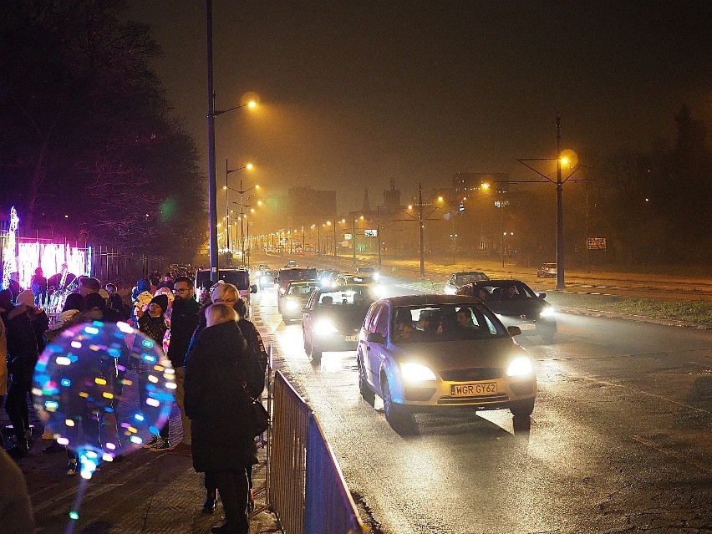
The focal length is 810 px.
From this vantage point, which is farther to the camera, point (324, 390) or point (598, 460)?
point (324, 390)

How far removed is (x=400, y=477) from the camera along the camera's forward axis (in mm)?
7852

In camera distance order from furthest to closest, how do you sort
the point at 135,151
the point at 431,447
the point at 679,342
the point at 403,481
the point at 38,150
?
1. the point at 135,151
2. the point at 38,150
3. the point at 679,342
4. the point at 431,447
5. the point at 403,481

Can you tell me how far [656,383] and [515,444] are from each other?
5.37 meters

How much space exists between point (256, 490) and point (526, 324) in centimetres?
1469

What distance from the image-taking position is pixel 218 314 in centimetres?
595

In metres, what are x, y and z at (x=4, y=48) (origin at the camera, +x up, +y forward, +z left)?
(7.22, 26.92, 11.62)

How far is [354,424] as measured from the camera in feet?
34.7

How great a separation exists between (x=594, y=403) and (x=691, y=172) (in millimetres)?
71962

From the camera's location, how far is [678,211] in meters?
75.9

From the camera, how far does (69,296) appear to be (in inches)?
371

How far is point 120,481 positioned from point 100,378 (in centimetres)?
118

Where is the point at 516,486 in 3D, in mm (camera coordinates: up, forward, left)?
(-1977, 7320, -1440)

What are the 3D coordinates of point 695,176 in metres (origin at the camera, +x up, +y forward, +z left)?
(8.49, 76.56, -31.96)

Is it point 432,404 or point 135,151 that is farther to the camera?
point 135,151

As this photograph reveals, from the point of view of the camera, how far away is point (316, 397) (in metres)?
13.0

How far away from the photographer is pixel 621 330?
2400cm

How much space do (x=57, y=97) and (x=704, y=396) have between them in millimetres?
25878

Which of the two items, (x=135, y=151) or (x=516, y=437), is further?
(x=135, y=151)

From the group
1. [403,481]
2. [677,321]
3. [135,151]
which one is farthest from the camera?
[135,151]

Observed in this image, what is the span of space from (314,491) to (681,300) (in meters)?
33.5

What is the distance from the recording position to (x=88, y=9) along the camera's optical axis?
29.4m

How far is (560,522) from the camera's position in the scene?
627cm
